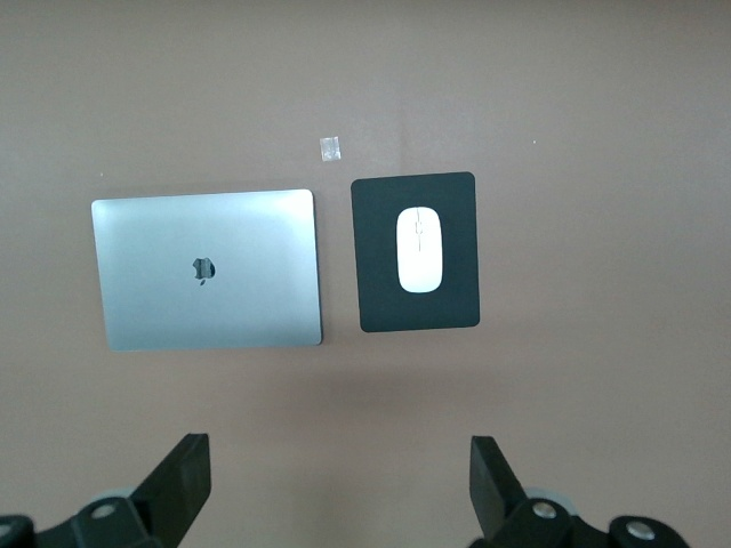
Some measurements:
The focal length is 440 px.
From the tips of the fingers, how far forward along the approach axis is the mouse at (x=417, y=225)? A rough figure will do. 43 cm forward.
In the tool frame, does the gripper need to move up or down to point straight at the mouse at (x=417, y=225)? Move up.
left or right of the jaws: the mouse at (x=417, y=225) Easy: right.
